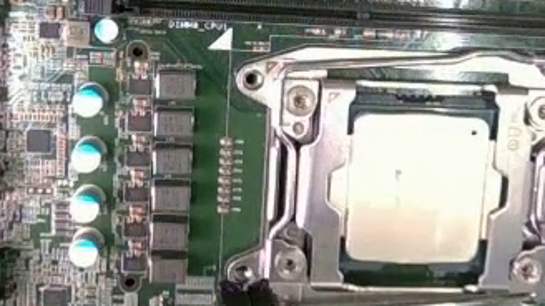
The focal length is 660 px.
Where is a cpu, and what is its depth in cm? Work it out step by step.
Location: (419, 187)
Opposite edges: (331, 188), (486, 188)
Size in the image = 486 - 331 = 155 px
Actual size ≈ 4.4 cm
Depth = focal length × actual size / size in the image = 660 × 4.4 / 155 = 18.7 cm
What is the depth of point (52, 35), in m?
0.18
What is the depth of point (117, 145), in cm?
18.7
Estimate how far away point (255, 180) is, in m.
0.19
